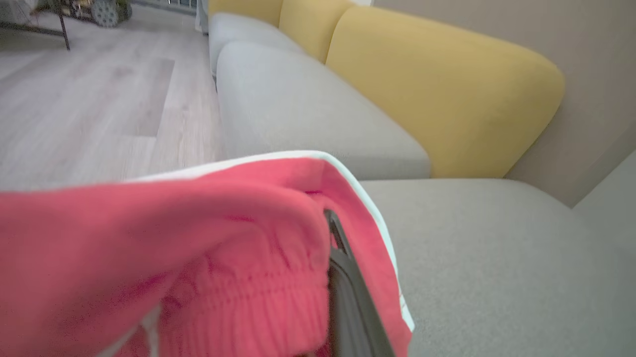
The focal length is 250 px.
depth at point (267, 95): 29.1 inches
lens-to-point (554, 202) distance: 25.5 inches
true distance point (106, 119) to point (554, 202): 63.1 inches
